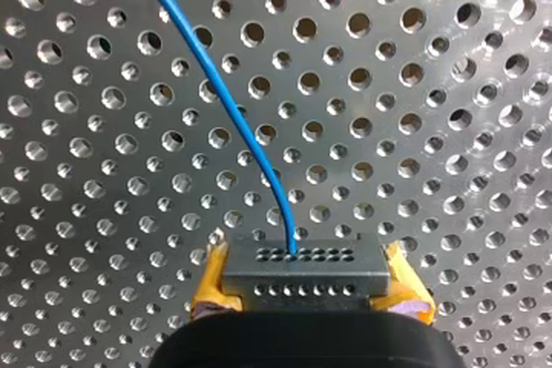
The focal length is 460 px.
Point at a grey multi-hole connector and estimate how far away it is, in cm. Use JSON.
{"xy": [325, 279], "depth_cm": 11.3}
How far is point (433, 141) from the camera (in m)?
0.198
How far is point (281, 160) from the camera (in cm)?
20.1
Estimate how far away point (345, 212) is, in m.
0.213
